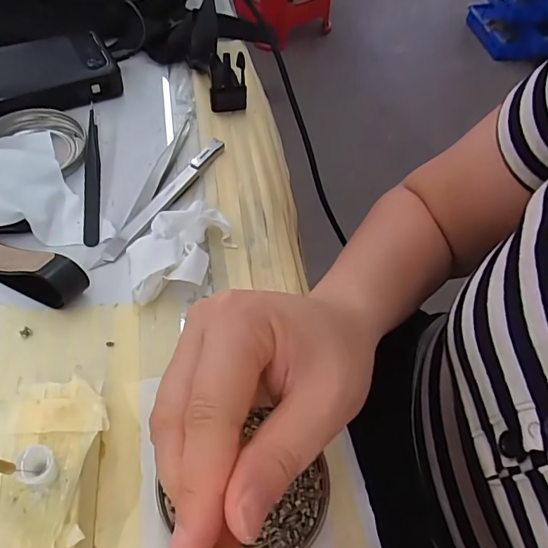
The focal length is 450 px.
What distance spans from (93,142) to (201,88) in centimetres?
10.9

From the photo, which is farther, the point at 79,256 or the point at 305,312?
the point at 79,256

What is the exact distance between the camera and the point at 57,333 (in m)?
0.250

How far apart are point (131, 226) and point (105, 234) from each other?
0.058 feet

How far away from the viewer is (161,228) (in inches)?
10.97

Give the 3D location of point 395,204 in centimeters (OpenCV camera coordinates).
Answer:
(9.3, -5.4, 36.2)

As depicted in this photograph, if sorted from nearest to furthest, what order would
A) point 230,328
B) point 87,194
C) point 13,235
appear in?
point 230,328, point 13,235, point 87,194

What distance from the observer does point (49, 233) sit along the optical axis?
0.926ft

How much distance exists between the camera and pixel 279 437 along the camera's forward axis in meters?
0.149

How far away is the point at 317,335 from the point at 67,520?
122 millimetres

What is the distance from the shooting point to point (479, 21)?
2091mm

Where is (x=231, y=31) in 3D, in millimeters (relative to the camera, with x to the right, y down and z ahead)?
(-44, -241, 448)

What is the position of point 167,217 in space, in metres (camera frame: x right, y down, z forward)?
(-0.069, -0.036, 0.284)

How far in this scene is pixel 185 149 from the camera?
1.152ft

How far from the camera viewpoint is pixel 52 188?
0.304m

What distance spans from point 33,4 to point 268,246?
354 mm

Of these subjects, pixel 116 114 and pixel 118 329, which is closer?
pixel 118 329

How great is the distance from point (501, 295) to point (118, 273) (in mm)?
216

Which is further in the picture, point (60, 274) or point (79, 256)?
point (79, 256)

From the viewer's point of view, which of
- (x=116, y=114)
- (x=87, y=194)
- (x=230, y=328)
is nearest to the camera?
(x=230, y=328)

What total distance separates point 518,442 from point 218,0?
515 millimetres

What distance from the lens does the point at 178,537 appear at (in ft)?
0.425

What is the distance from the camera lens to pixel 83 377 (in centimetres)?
20.6
